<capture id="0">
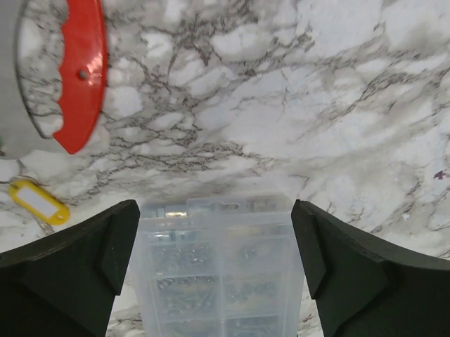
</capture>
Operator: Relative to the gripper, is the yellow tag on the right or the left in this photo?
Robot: Left.
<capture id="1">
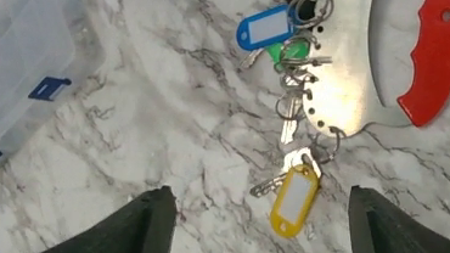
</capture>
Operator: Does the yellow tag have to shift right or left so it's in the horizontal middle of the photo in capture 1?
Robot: Left.
